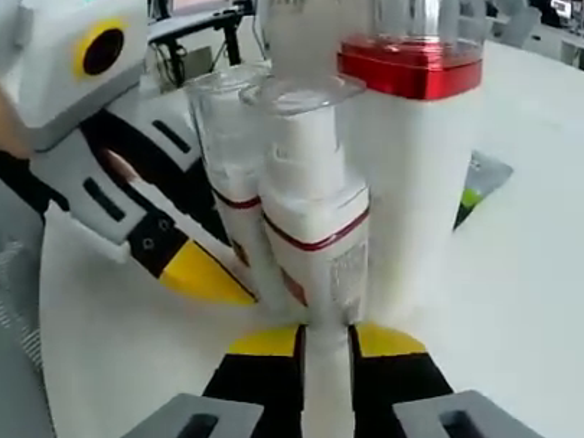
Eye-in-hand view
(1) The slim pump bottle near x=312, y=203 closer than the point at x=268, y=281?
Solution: yes
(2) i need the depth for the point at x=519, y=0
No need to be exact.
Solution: 181 cm
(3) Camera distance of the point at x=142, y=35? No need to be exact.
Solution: 11 cm
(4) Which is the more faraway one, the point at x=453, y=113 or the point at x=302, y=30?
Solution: the point at x=302, y=30
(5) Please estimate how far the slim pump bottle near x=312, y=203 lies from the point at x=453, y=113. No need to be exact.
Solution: 5 cm
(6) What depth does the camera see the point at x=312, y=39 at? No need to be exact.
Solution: 10 cm
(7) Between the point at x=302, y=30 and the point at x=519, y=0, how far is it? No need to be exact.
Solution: 351 cm
